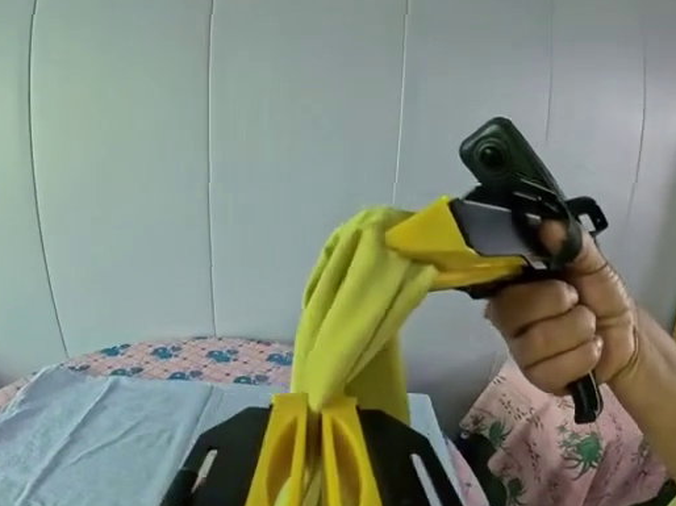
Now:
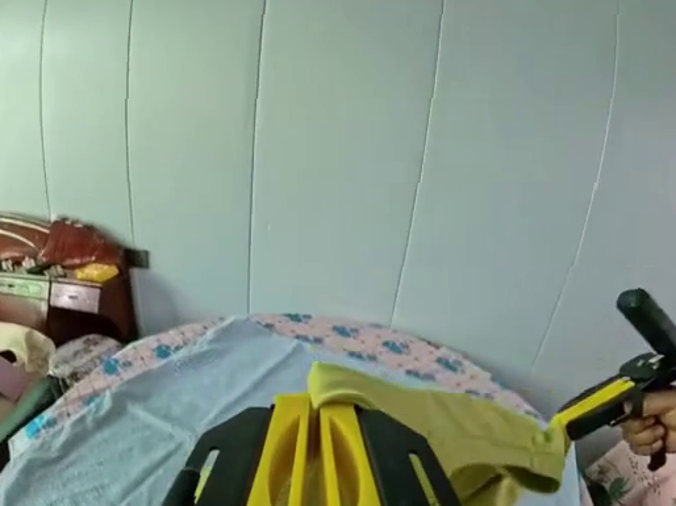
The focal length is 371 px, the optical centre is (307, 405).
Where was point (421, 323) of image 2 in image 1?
[247, 324]
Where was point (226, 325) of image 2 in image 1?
[37, 379]
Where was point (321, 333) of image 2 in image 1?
[140, 361]
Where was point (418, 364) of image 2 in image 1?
[249, 368]
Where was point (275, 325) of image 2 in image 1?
[90, 365]
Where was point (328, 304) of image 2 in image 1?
[144, 327]
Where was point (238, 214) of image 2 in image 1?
[31, 254]
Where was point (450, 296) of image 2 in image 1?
[268, 287]
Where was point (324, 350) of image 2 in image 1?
[143, 379]
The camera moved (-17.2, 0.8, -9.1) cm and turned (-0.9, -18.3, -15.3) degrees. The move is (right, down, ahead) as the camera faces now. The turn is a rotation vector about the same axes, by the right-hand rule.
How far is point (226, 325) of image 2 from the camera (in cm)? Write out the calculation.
Same point in image 1: (37, 379)
Lens distortion: too large to triangulate
Depth by eye ≈ 132.2 cm
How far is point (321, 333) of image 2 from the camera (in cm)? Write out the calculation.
Same point in image 1: (140, 361)
Lens distortion: too large to triangulate
Depth by eye ≈ 142.6 cm
